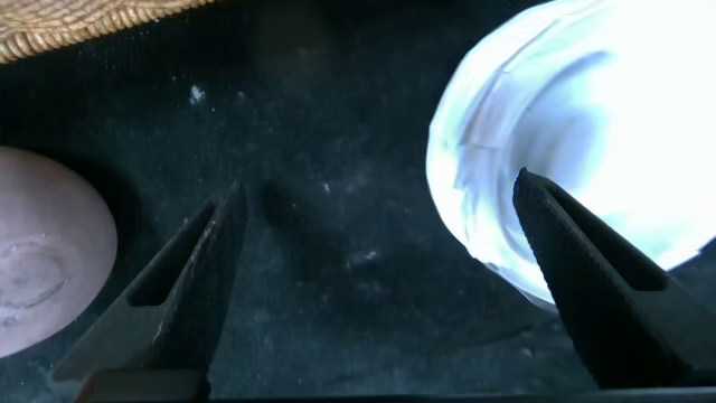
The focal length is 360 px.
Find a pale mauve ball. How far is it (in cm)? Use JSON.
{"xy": [45, 258], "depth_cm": 10.7}
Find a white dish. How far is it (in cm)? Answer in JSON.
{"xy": [582, 146], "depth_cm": 12.7}
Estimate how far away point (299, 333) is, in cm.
16.5
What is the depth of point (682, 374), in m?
0.058
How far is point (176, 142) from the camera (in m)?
0.133
